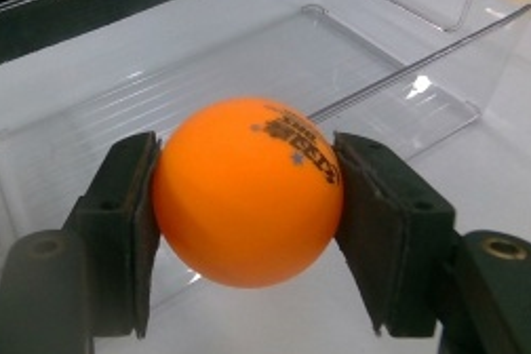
Tell me how far into the scene the box sits, measured from the camera. Use a full sentence.
From the viewpoint of this photo, the box is 13.4 inches away.
At what distance from the camera does the orange ball appear? Use a full sentence.
From the lens, the orange ball is about 3.0 inches away.
How far off is the box @ (x=308, y=9) from the orange ball @ (x=245, y=178)? Use a full sentence.
Between the orange ball @ (x=245, y=178) and the box @ (x=308, y=9), the distance is 11.5 inches.
How much jaw opening does the orange ball require? Use a full sentence.
A gripper closing on the orange ball needs an opening of about 1.4 inches.
